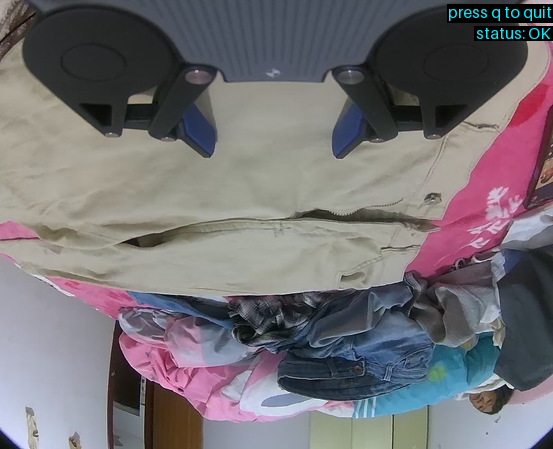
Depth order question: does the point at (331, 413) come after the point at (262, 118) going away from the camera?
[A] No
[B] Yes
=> [B] Yes
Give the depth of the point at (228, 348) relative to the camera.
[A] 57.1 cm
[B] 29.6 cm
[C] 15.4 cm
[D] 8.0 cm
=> [A] 57.1 cm
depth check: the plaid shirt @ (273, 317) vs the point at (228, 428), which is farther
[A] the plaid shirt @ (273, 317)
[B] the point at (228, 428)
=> [B] the point at (228, 428)
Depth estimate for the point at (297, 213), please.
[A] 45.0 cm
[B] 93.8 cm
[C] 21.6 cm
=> [C] 21.6 cm
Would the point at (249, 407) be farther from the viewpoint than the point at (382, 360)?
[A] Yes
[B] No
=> [A] Yes
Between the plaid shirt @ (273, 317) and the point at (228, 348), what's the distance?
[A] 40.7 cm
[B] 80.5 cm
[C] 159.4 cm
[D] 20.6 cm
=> [D] 20.6 cm
